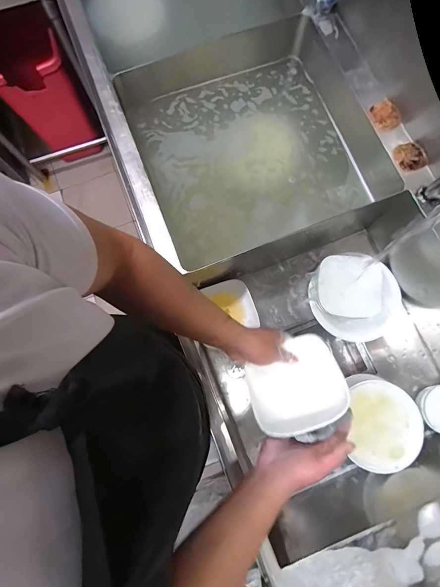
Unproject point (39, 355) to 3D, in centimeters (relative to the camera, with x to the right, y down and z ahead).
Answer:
(-9.7, 3.3, 16.1)

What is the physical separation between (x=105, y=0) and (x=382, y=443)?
138.8 centimetres

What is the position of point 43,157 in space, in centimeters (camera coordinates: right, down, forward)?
(-87.5, -67.3, 147.4)

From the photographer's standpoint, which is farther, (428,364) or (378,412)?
(428,364)

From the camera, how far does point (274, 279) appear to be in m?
0.799

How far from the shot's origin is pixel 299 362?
523 mm

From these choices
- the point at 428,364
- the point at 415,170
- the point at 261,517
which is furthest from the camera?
the point at 428,364

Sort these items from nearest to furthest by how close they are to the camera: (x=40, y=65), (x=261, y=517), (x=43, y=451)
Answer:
(x=43, y=451) → (x=261, y=517) → (x=40, y=65)

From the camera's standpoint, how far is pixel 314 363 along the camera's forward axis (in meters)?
0.509

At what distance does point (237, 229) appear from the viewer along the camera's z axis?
71.5cm

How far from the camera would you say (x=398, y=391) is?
0.667 m

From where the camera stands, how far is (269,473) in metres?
0.422

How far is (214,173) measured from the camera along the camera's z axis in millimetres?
756

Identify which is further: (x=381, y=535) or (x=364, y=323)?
(x=364, y=323)

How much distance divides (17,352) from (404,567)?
688 millimetres

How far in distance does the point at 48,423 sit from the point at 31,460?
0.066ft

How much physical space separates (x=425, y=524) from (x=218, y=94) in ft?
3.456

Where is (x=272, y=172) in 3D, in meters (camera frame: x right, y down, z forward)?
(0.132, -0.304, 0.748)

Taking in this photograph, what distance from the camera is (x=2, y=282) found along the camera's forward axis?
0.149 meters

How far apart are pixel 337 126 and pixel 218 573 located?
98.2 cm

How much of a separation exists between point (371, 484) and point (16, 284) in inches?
30.78

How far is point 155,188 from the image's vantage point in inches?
29.15

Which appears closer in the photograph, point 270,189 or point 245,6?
point 270,189
